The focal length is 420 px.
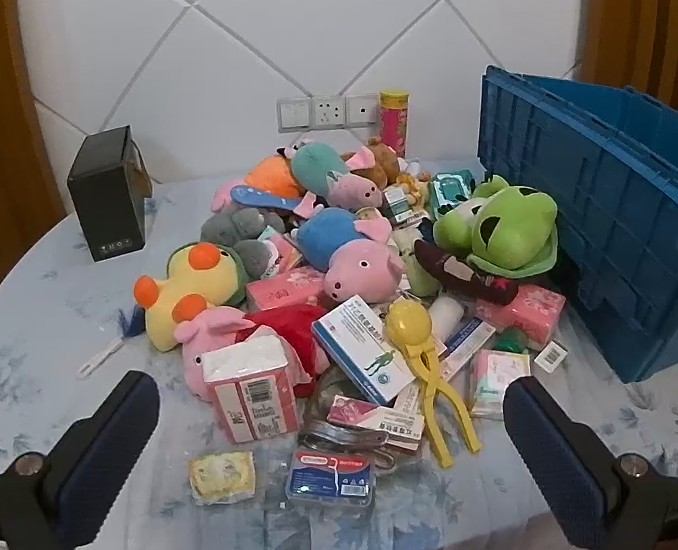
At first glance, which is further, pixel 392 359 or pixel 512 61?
pixel 512 61

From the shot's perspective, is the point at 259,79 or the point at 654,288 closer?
the point at 654,288

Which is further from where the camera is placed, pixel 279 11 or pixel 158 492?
pixel 279 11

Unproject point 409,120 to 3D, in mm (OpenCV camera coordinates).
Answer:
(185, -396, 1011)

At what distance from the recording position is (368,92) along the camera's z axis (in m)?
0.949

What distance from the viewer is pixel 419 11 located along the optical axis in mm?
836

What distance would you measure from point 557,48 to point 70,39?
1.277 m

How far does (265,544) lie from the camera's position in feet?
1.138

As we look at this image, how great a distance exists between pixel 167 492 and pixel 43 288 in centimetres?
51.2

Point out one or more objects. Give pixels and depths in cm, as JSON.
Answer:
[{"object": "blue-lidded floss-pick box", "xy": [332, 479], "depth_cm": 37.3}, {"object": "pink pig plush", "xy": [210, 334], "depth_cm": 47.1}, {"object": "white-and-blue medicine box", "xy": [362, 358], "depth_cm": 45.0}, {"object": "yellow snowball clip", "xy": [430, 381], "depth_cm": 43.5}, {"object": "pig head plush", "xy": [365, 270], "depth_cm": 51.8}, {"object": "green frog plush", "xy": [514, 230], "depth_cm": 50.5}]

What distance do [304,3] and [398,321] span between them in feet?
2.487

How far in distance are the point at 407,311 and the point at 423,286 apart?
0.527 feet

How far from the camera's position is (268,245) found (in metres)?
0.635

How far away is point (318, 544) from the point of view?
34.8 centimetres

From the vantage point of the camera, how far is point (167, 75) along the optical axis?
833 millimetres

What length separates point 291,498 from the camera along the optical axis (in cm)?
36.6

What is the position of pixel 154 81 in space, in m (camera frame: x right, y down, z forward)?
(-0.434, -0.454, 0.834)

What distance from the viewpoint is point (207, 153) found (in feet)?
3.193
